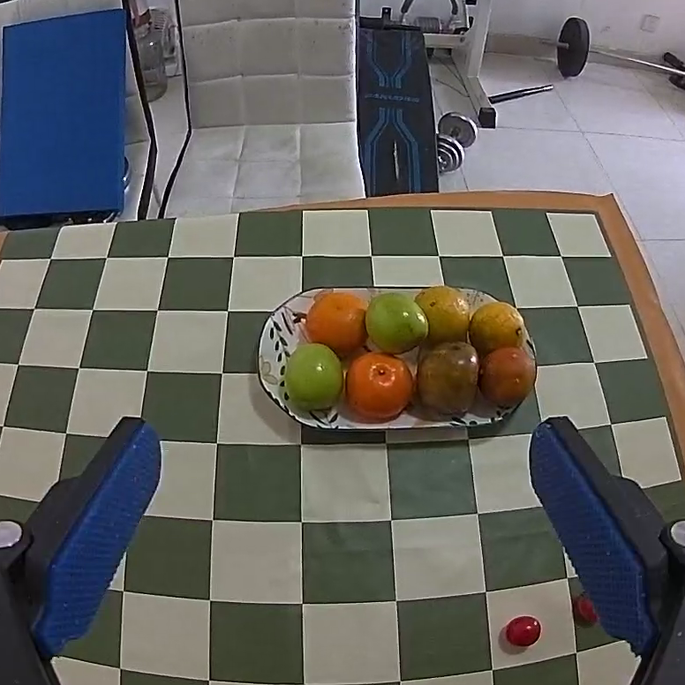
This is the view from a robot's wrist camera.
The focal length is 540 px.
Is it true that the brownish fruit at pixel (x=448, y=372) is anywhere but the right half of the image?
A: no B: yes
A: no
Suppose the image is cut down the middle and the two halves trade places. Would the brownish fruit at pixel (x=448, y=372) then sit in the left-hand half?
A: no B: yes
B: yes
